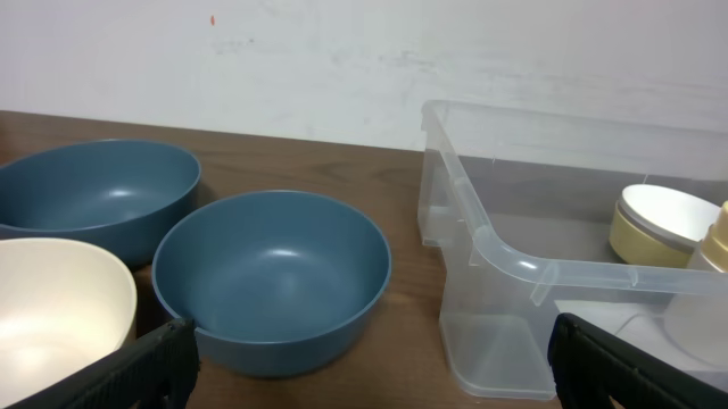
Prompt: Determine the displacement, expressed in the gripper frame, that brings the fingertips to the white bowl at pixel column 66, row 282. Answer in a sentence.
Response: It's 8.3 inches to the left, 3.5 inches down and 5.3 inches forward in the gripper's frame.

